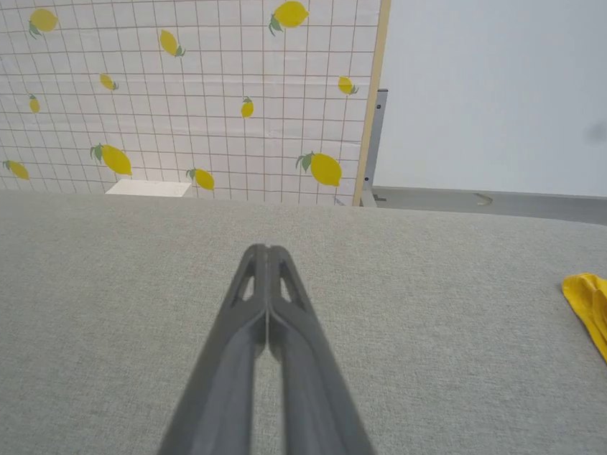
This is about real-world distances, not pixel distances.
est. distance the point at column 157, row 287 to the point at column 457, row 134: 39.7 inches
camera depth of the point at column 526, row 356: 10.6 inches
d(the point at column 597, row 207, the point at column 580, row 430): 47.9 inches
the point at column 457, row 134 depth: 42.1 inches
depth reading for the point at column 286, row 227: 15.6 inches
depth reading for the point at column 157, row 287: 11.6 inches
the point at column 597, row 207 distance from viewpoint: 46.6 inches
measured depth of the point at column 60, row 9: 29.4 inches
